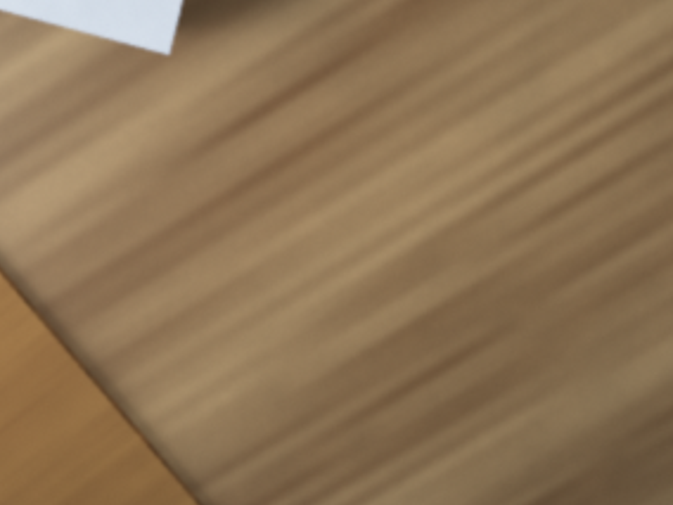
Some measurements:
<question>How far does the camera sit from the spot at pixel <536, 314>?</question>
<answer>approx. 13.0 cm</answer>
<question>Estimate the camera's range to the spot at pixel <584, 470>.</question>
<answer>approx. 13.3 cm</answer>
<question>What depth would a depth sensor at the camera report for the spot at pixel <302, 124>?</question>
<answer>approx. 12.4 cm</answer>
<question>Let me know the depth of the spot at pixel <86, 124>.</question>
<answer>approx. 12.2 cm</answer>
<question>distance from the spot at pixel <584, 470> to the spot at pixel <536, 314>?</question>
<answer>approx. 1.7 cm</answer>
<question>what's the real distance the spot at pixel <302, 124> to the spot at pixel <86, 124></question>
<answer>approx. 1.9 cm</answer>
